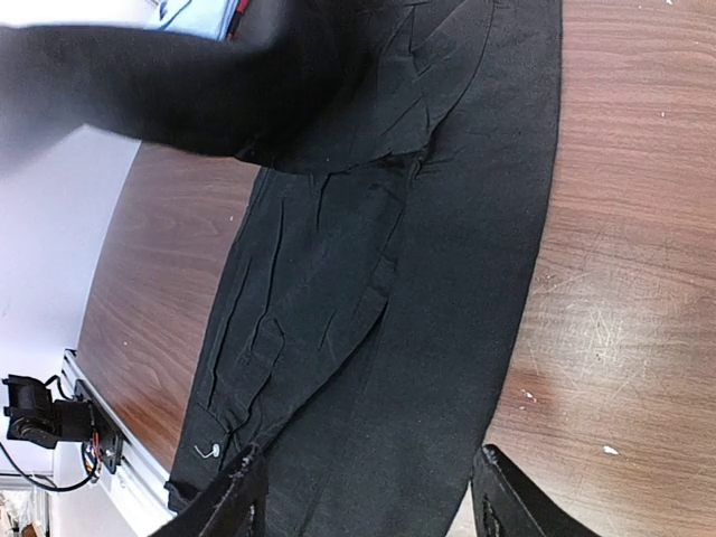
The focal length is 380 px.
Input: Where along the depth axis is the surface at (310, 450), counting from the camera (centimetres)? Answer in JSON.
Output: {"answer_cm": 25.2}
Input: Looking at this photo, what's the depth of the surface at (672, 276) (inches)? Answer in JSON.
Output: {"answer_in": 6.7}
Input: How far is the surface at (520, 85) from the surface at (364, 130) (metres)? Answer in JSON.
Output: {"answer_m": 0.130}
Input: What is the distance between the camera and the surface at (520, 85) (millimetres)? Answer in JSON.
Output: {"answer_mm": 244}
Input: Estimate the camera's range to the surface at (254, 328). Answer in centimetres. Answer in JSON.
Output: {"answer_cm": 30.3}
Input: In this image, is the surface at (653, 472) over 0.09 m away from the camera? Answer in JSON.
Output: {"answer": true}
